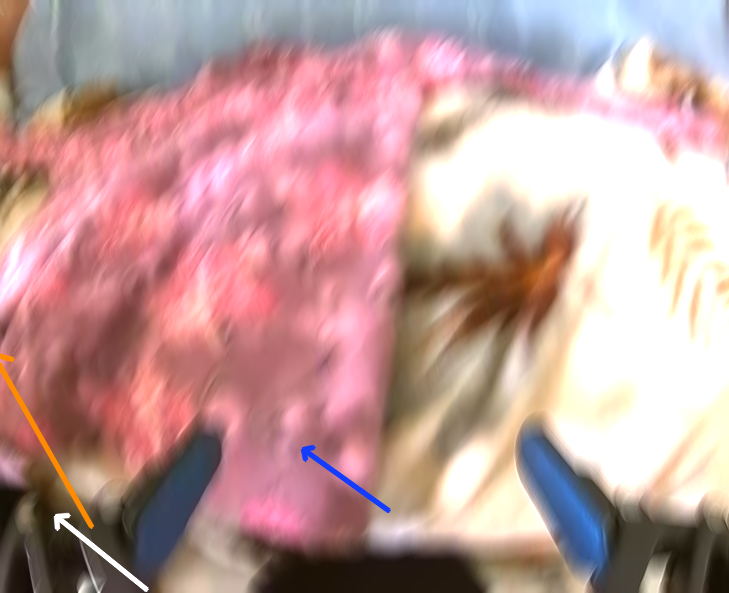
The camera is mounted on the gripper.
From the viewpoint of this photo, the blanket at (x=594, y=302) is 145 mm away.
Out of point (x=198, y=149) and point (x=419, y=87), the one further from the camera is point (x=419, y=87).
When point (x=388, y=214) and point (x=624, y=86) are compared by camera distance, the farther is point (x=624, y=86).
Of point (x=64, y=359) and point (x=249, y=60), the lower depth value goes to point (x=64, y=359).
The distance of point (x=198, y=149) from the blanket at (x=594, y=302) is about 265 mm.
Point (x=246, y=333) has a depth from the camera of 148 mm.
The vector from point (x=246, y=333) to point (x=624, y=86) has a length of 525 mm.
